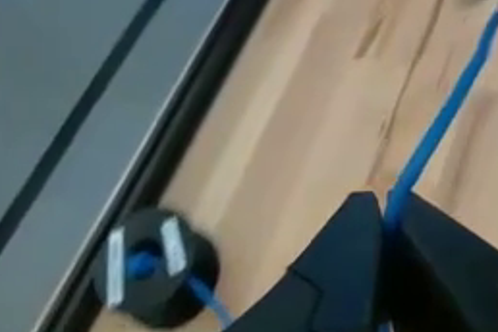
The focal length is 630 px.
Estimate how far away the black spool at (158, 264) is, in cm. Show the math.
True span ≈ 6.1 cm
Endpoints: (136, 319), (179, 217)
Span in pixels = √((179 - 136)² + (319 - 217)²) = 111 px
Depth = focal length × true span / span in pixels = 630 × 6.1 / 111 = 34.6 cm
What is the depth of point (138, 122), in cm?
167.8
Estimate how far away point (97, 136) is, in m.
1.698
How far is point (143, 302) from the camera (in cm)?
35.3
